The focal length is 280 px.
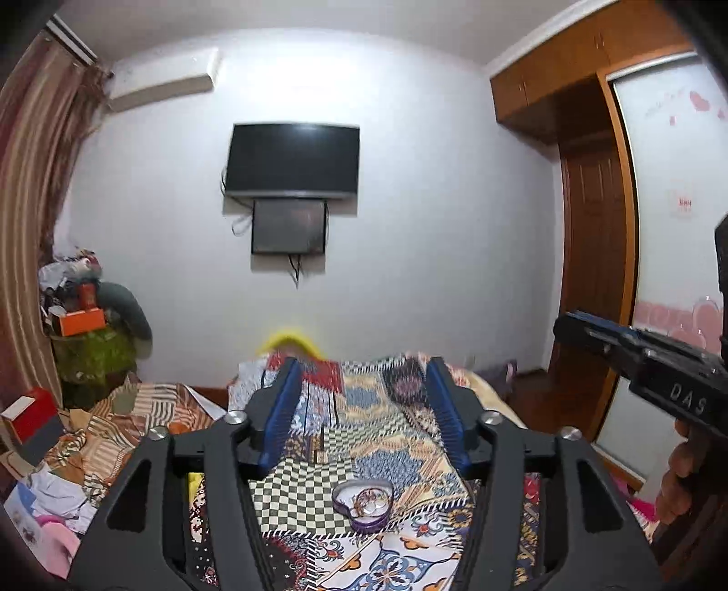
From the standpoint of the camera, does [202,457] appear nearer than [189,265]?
Yes

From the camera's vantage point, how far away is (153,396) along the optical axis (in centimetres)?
79.1

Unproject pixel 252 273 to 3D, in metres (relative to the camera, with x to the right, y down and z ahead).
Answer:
(-0.609, -0.106, 1.439)

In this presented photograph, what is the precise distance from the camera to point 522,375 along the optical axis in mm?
2002

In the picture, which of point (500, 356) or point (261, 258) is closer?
point (261, 258)

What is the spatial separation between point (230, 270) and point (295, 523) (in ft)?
4.436

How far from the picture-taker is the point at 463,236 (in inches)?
66.41

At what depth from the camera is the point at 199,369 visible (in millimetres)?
1424

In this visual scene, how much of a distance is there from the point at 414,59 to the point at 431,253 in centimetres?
142.7

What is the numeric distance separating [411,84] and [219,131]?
1250mm

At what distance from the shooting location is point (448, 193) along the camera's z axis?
162.6 cm

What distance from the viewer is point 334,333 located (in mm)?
1589

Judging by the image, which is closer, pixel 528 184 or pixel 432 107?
pixel 432 107

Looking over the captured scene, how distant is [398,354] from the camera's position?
1.697m

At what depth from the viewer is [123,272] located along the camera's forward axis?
4.022 ft

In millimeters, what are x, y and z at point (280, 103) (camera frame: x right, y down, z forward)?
(-492, -1114, 1320)

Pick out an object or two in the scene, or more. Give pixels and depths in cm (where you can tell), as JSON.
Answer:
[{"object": "purple heart-shaped tin", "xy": [364, 503], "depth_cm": 34.3}, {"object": "black TV", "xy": [294, 159], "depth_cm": 133.5}, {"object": "wooden wardrobe", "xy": [592, 273], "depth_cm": 155.0}, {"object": "orange box", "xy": [80, 321]}, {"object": "patchwork bedspread", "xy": [401, 423], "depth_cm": 59.0}]

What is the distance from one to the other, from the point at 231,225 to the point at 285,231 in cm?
32.5
